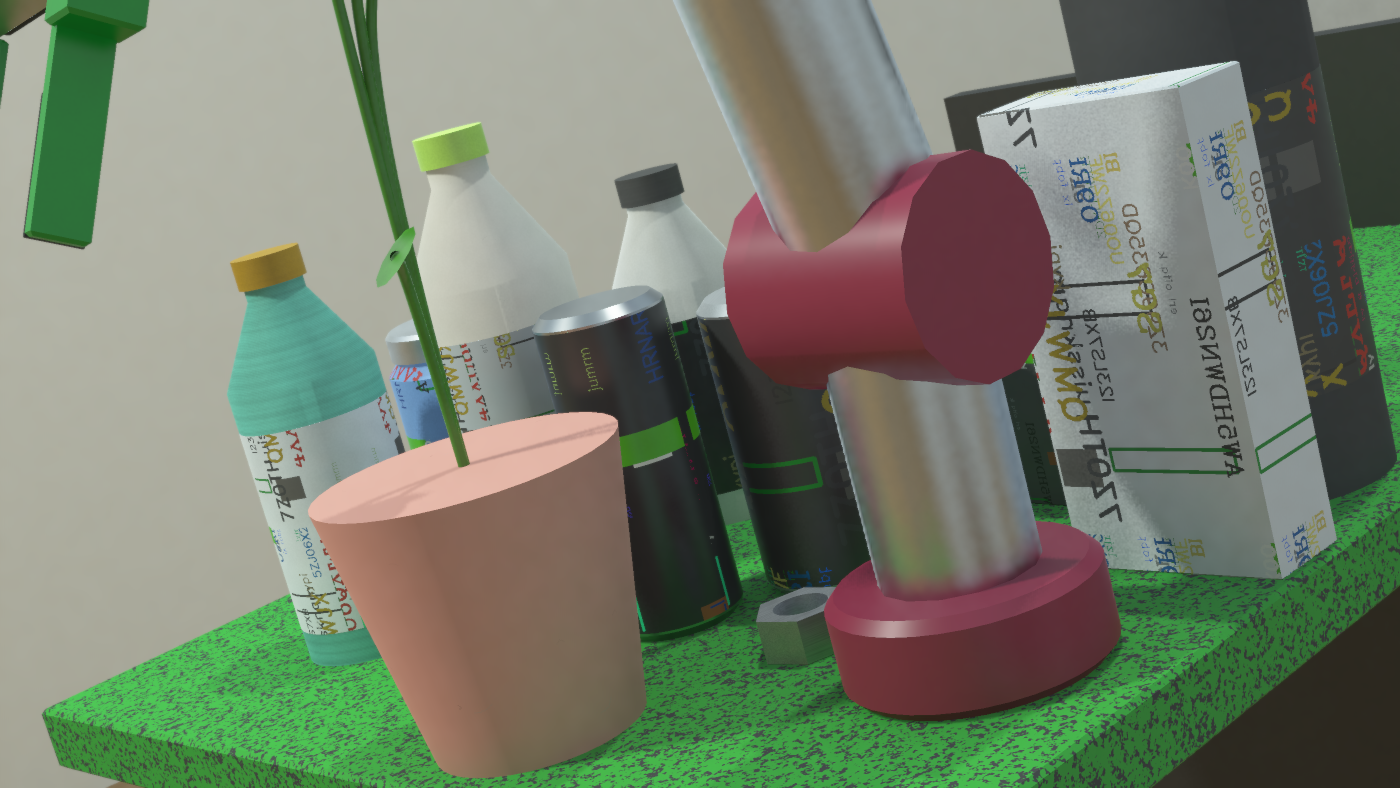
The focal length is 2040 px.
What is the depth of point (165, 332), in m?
3.528
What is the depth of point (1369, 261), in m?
1.116
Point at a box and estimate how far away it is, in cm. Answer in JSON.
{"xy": [1168, 327], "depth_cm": 69.5}
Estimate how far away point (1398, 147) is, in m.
1.170
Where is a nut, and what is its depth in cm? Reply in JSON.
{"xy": [795, 627], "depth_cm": 73.4}
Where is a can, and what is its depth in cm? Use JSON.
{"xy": [659, 452], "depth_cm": 78.6}
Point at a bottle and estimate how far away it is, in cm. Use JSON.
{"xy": [307, 433], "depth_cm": 86.0}
